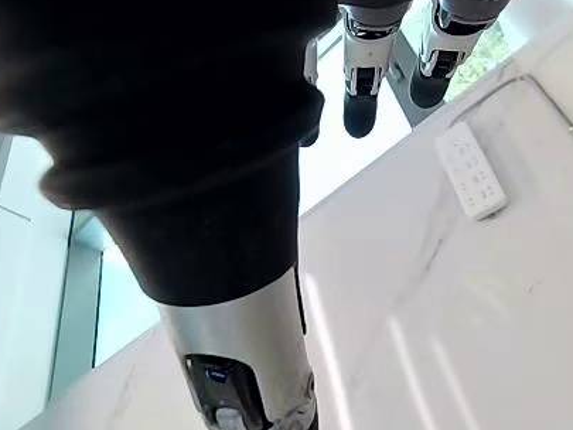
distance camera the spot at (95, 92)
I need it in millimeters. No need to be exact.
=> 47 millimeters
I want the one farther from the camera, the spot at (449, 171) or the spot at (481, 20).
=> the spot at (449, 171)
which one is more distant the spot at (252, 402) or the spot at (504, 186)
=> the spot at (504, 186)
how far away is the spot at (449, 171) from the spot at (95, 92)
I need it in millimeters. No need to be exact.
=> 620 millimeters
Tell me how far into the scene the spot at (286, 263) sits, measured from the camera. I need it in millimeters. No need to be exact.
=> 65 millimeters
